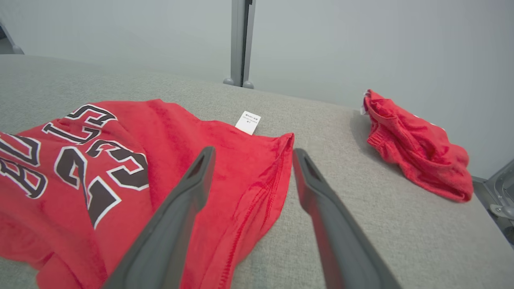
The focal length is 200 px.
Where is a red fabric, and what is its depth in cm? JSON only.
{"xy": [409, 141], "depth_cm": 23.9}
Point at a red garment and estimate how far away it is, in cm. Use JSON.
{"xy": [109, 155], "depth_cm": 17.3}
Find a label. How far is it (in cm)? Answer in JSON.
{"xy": [247, 123], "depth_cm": 26.6}
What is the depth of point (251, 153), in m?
0.24
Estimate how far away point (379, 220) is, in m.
0.20
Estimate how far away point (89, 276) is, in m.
0.13
